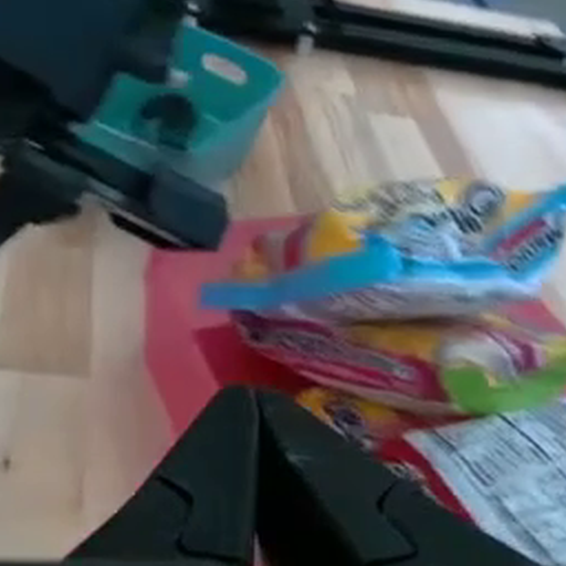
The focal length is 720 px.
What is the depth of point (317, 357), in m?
0.31
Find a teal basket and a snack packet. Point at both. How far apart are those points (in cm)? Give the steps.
Teal basket: at (228, 78), depth ≈ 50.7 cm
Snack packet: at (425, 248), depth ≈ 28.2 cm
Offset in the image plane ≈ 14.9 cm
Depth offset = 50.7 - 28.2 = 22.5 cm
Distance = √(offset in the image plane² + depth offset²) = √(14.9² + 22.5²) = 27.0 cm
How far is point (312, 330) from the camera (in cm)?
31.0
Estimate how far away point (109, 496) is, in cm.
30.6
